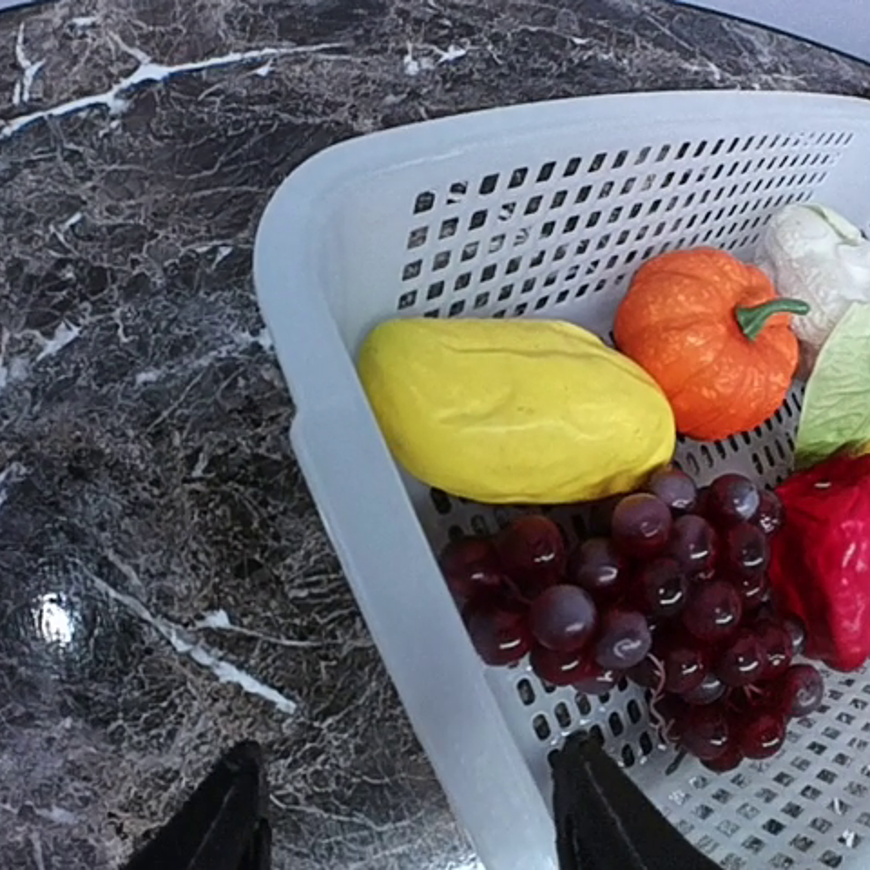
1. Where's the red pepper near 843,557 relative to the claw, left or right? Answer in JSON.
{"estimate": "right"}
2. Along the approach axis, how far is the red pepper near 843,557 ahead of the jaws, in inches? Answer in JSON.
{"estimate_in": 3.8}
